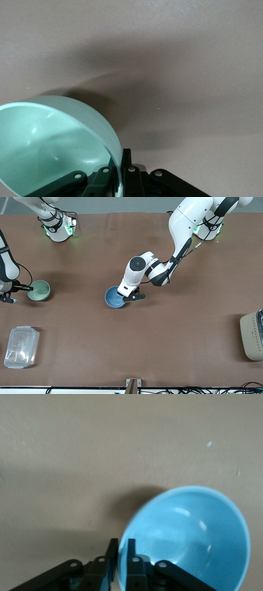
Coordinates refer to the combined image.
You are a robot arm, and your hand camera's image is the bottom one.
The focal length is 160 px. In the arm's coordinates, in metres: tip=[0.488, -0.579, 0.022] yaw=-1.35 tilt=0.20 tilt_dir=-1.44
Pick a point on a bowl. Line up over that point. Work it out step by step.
Bowl: pixel (193, 535)
Where the gripper would land: (122, 554)
Offset right in the image ~ 0.087 m
Offset up in the image ~ 0.007 m
Image right, in the arm's axes = (cos(yaw), sin(yaw)) = (cos(-1.35), sin(-1.35)) = (0.219, -0.976)
Image up, in the arm's axes = (-sin(yaw), cos(yaw)) = (0.976, 0.219)
Move = offset right * image right + offset up * image up = 0.087 * (0.219, -0.976) + 0.007 * (0.976, 0.219) = (0.026, -0.083) m
Target = tip + move = (0.488, -0.579) + (0.026, -0.083) = (0.514, -0.662) m
Distance to move = sqrt(0.026**2 + (-0.083)**2) = 0.087 m
Lined up already (within 0.02 m)? 0.087 >= 0.02, so no
